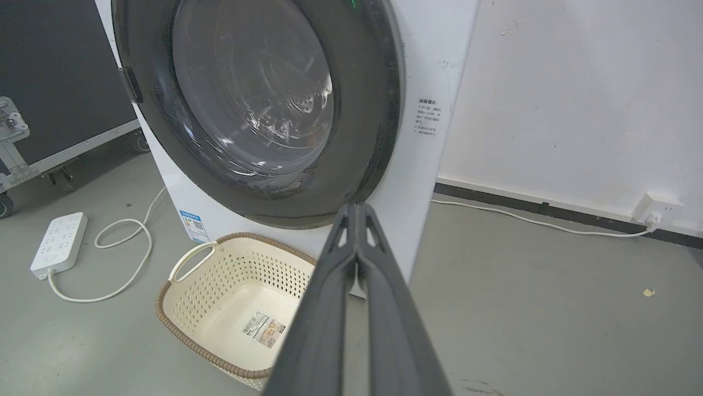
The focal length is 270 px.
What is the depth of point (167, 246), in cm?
78.9
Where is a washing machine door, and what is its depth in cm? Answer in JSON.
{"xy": [258, 104], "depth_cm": 47.9}
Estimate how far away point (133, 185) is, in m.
1.042
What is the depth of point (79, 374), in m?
0.504
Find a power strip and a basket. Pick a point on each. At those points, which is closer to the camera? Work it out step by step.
Power strip: at (59, 242), depth: about 74.9 cm
Basket: at (236, 275), depth: about 65.9 cm
Comparison: 65.9 < 74.9
Answer: basket
